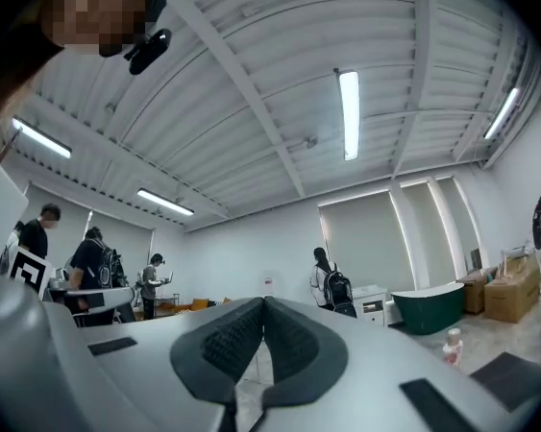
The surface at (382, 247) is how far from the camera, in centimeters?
The depth is 258.2 cm.
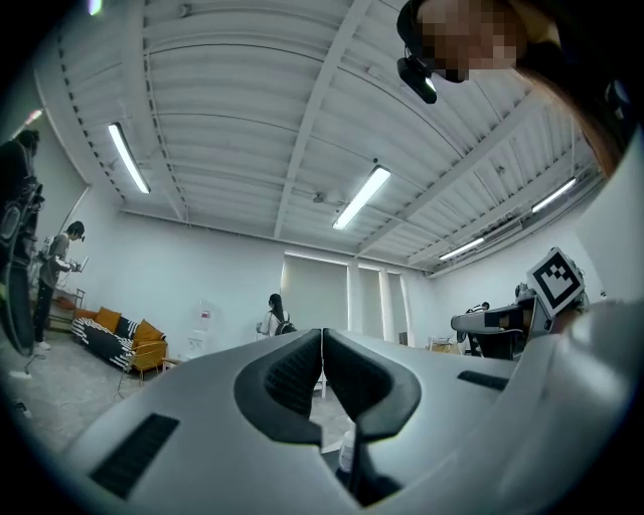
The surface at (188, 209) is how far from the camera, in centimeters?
The depth is 260.4 cm.
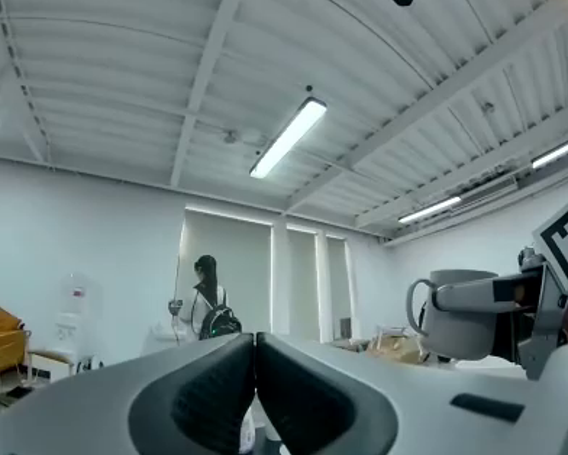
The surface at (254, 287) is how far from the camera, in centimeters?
The depth is 378.6 cm.
